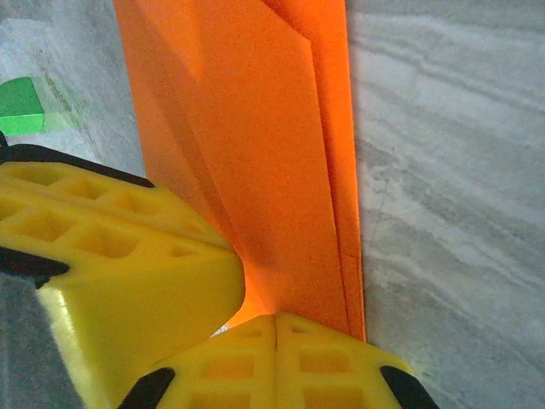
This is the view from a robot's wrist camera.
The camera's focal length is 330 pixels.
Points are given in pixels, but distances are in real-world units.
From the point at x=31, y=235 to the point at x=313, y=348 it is 0.062 m.
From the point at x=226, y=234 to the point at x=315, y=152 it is 0.046 m.
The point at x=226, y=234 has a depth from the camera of 0.101 m.
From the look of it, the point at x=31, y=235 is 0.064 m from the camera.
